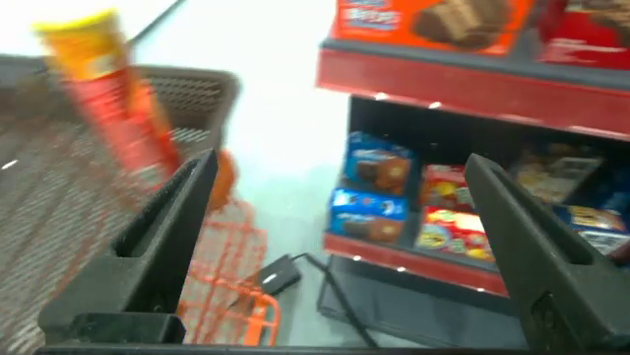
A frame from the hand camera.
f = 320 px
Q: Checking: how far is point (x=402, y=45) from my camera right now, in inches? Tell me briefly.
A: Point (x=402, y=45) sits 13.2 in from the camera.
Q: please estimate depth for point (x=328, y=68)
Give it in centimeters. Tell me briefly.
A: From where the picture was taken, point (x=328, y=68) is about 35.2 cm away.
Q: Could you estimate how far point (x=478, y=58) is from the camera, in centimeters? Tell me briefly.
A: Point (x=478, y=58) appears at a camera distance of 31.9 cm.
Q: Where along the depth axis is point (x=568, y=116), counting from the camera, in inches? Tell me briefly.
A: In this image, the depth of point (x=568, y=116) is roughly 12.4 in.
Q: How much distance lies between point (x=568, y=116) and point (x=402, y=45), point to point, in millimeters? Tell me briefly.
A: Taking depth into account, point (x=568, y=116) and point (x=402, y=45) are 179 mm apart.
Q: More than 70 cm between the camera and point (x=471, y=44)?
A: Nope.
